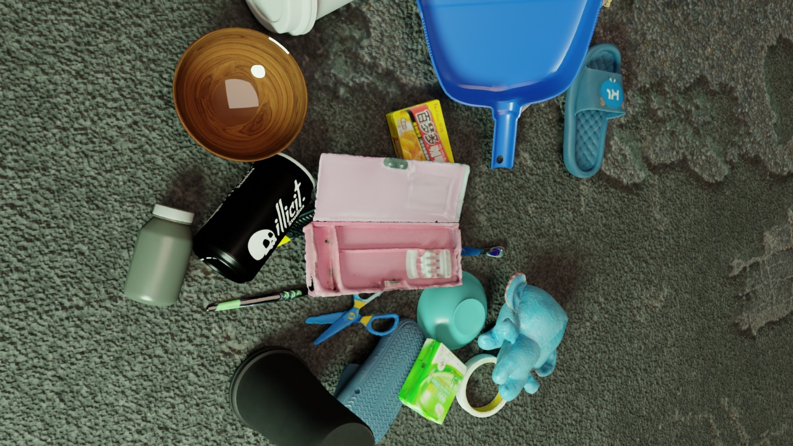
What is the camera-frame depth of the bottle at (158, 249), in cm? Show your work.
Edge pixels: (174, 208), (147, 304)
True size across the line of sight ≈ 11.3 cm
Apparent size = sqrt((174 - 147)^2 + (304 - 208)^2) = 100 px
Focal length ≈ 570 px
Depth = focal length * true size / apparent size = 570 * 11.3 / 100 = 64.4 cm
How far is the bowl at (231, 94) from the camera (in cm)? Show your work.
Edge pixels: (172, 94), (307, 94)
True size across the line of sight ≈ 15.6 cm
Apparent size = 307 - 172 = 135 px
Depth = focal length * true size / apparent size = 570 * 15.6 / 135 = 65.9 cm
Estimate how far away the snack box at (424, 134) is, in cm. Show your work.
Edge pixels: (426, 101), (442, 162)
True size across the line of sight ≈ 8.8 cm
Apparent size = sqrt((442 - 426)^2 + (162 - 101)^2) = 63 px
Depth = focal length * true size / apparent size = 570 * 8.8 / 63 = 79.6 cm
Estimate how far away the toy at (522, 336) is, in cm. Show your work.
Edge pixels: (554, 298), (502, 397)
True size across the line of sight ≈ 16.6 cm
Apparent size = sqrt((554 - 502)^2 + (397 - 298)^2) = 112 px
Depth = focal length * true size / apparent size = 570 * 16.6 / 112 = 84.5 cm
